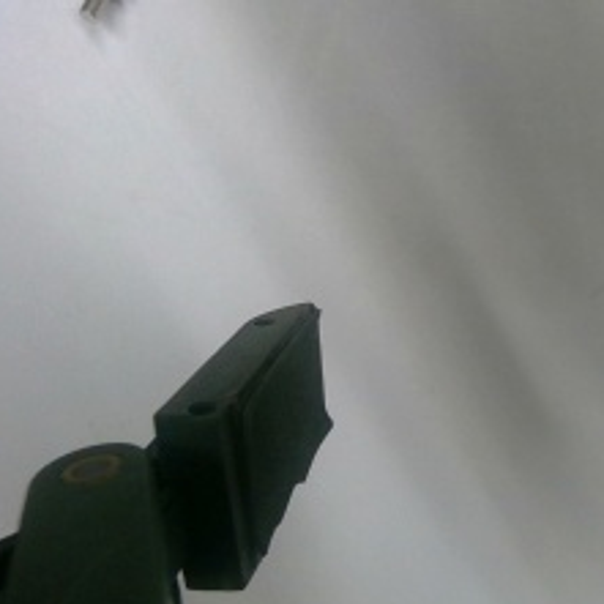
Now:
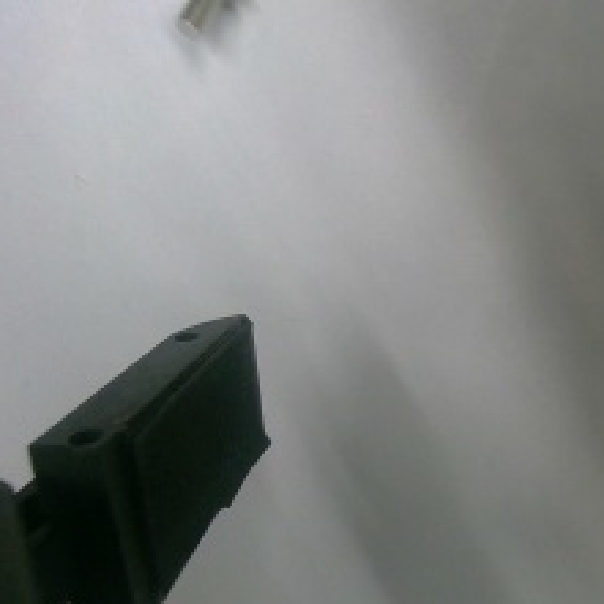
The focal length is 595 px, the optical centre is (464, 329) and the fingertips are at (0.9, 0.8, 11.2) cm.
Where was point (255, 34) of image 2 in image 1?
[137, 17]
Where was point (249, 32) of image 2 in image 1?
[133, 16]
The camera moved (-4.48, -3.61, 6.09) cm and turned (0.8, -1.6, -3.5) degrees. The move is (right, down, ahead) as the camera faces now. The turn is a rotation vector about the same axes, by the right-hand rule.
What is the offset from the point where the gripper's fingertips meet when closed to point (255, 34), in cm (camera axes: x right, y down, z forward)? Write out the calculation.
In image 1: (137, 17)
Lens distortion: small
With the camera's turn undone = (137, 17) rotated by (-0.8, 1.6, 3.5) degrees = (179, 13)
Shift in x = 179 - 255 = -76 px
Pixels from centre = 179 - 464 = -285 px
Depth = (focal length * move right - pixels from centre * move ahead) / shift = (595 * (-4.48) - (-285) * 6.09) / (-76) = (-2665.6 - (-1735.65)) / (-76) = -929.95 / (-76) = 12.2 cm
Right of the camera = (x - centre x) * depth / focal length = (255 - 464) * 12.2 / 595 = -4.3 cm
Down from the camera = (y - centre y) * depth / focal length = (34 - 329) * 12.2 / 595 = -6.0 cm
Offset = (right, down, depth) - fingertips = (-4.3, -6.0, 12.2) - (0.9, 0.8, 11.2) = (-5.2, -6.8, 1.0) cm
Is that point where the fingertips would close? no
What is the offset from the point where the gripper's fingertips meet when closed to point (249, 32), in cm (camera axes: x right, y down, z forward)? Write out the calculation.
In image 1: (133, 16)
Lens distortion: small
With the camera's turn undone = (133, 16) rotated by (-0.8, 1.6, 3.5) degrees = (176, 12)
Shift in x = 176 - 249 = -73 px
Pixels from centre = 176 - 464 = -288 px
Depth = (focal length * move right - pixels from centre * move ahead) / shift = (595 * (-4.48) - (-288) * 6.09) / (-73) = (-2665.6 - (-1753.92)) / (-73) = -911.68 / (-73) = 12.5 cm
Right of the camera = (x - centre x) * depth / focal length = (249 - 464) * 12.5 / 595 = -4.5 cm
Down from the camera = (y - centre y) * depth / focal length = (32 - 329) * 12.5 / 595 = -6.2 cm
Offset = (right, down, depth) - fingertips = (-4.5, -6.2, 12.5) - (0.9, 0.8, 11.2) = (-5.4, -7.0, 1.3) cm
Is that point where the fingertips would close? no
